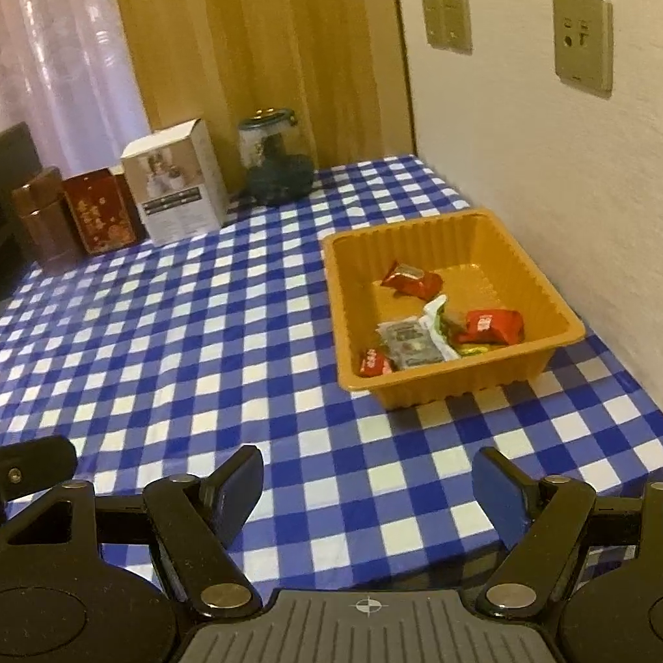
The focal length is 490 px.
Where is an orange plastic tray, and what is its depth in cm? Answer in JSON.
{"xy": [557, 321], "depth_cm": 42.6}
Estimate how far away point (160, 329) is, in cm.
61.5
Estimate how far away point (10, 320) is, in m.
0.705
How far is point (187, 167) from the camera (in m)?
0.740
